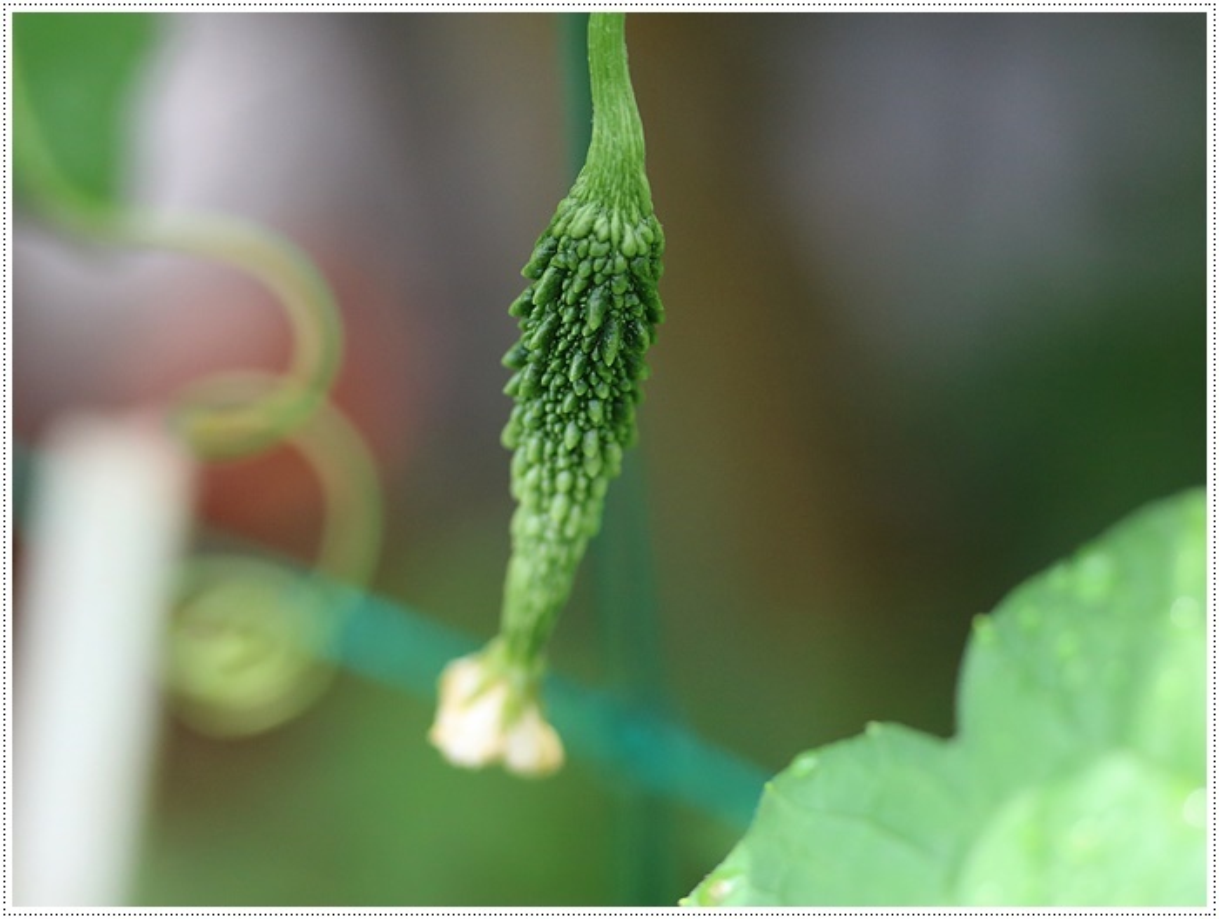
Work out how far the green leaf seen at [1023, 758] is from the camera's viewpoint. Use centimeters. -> 15.9 cm
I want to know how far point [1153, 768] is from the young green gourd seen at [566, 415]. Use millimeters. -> 54 mm
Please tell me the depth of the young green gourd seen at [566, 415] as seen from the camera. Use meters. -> 0.157 m
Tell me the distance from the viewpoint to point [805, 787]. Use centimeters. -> 15.7 cm
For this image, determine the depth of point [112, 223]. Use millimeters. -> 233 mm
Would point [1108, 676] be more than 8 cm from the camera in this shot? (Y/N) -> Y
